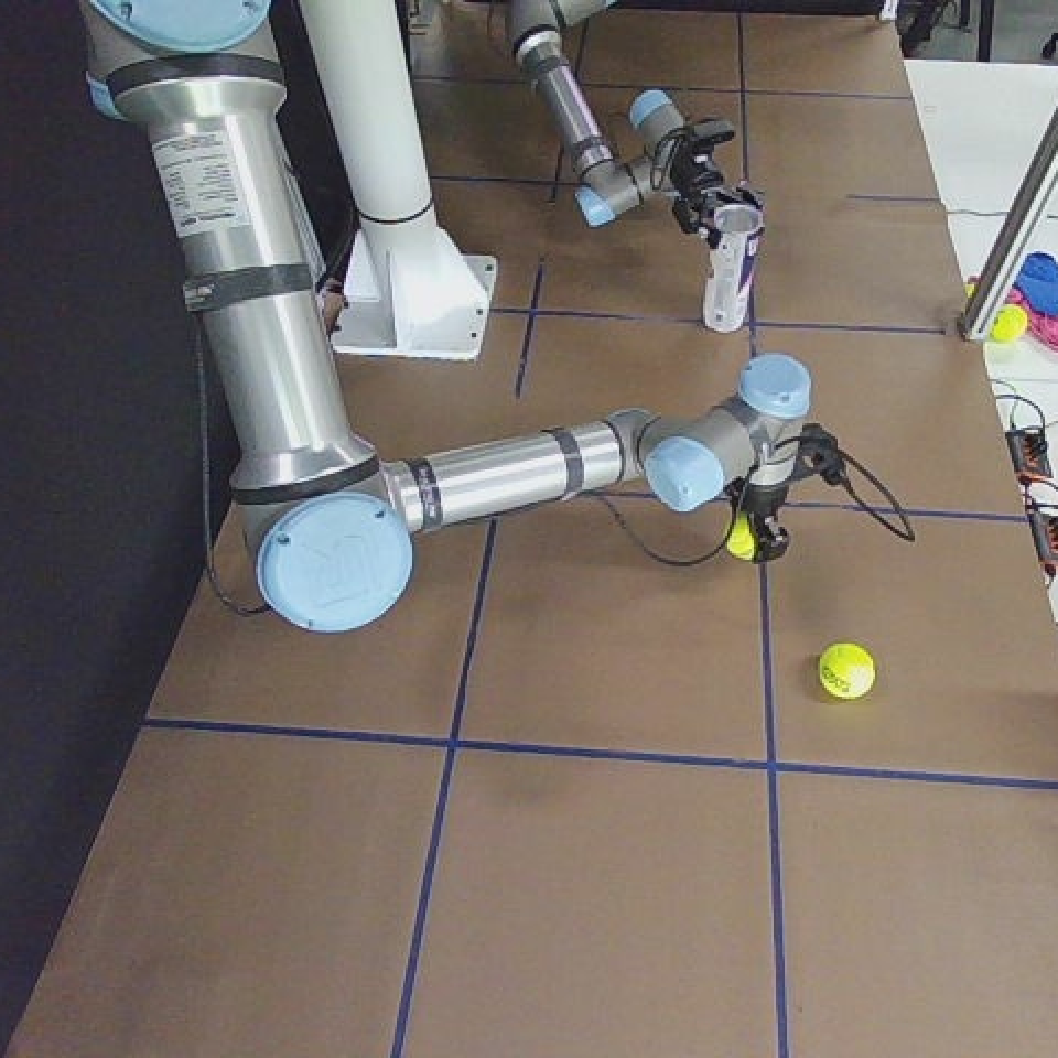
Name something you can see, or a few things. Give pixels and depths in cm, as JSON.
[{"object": "yellow tennis ball", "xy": [847, 668], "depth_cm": 101.8}, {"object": "blue cloth", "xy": [1041, 278], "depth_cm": 168.1}, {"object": "yellow ball on desk", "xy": [1010, 325], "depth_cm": 155.0}]
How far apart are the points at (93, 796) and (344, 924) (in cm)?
45.4
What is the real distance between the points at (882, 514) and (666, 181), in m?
0.652
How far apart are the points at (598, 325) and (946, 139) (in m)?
1.160
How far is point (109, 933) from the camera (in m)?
0.903
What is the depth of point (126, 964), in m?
0.886
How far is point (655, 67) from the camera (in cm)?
199.6
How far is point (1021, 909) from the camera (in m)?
0.915
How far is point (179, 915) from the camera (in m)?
0.914
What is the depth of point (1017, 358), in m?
1.570
